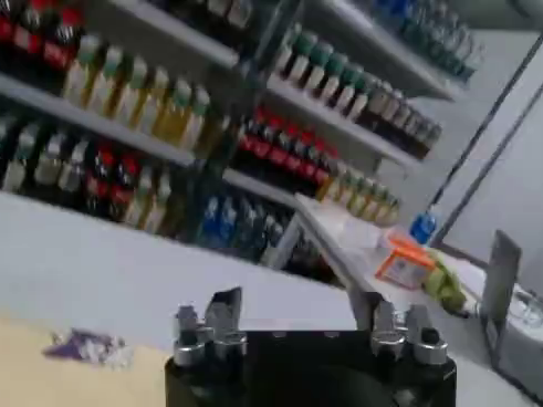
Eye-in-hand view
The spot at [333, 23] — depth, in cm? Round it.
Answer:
145cm
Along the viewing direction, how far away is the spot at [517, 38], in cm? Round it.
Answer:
178cm
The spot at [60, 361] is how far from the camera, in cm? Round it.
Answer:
28cm
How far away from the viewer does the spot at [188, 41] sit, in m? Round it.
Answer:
1.15m
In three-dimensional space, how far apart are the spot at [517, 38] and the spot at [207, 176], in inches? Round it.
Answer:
67in
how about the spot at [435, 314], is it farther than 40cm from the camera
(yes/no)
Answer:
yes
